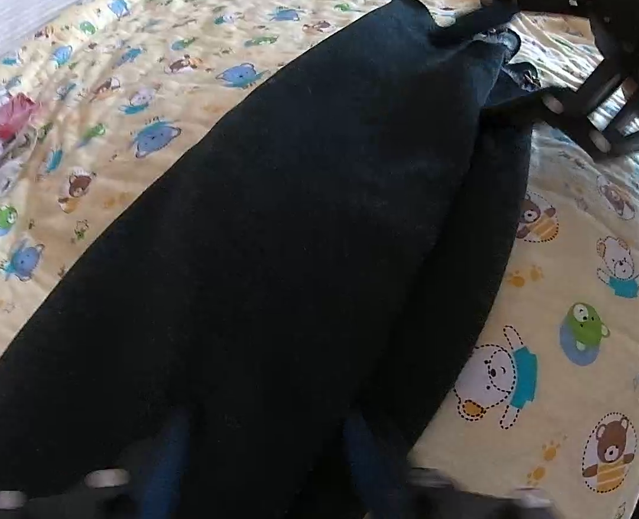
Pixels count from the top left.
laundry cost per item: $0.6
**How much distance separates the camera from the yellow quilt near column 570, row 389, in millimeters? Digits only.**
105

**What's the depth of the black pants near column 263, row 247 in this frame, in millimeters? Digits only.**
120

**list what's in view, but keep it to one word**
pants, bedding, gripper

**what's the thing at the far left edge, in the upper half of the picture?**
it's something pink and crumpled-looking, lying on the bedding.

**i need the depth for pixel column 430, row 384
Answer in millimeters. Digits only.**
108

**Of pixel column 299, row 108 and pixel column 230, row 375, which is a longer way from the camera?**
pixel column 299, row 108

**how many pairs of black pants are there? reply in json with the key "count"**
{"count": 1}

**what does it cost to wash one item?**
it costs $0.6 per item.

